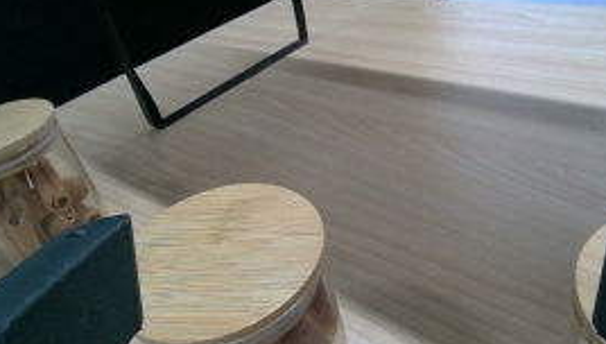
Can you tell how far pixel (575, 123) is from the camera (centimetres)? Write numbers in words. twenty-nine centimetres
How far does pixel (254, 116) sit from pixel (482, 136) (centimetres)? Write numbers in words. eighteen centimetres
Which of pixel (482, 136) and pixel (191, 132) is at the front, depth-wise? pixel (482, 136)
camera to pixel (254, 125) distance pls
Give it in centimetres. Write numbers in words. thirty-seven centimetres
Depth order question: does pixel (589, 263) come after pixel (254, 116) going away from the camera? nope
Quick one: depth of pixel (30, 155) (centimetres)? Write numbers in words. twenty-four centimetres
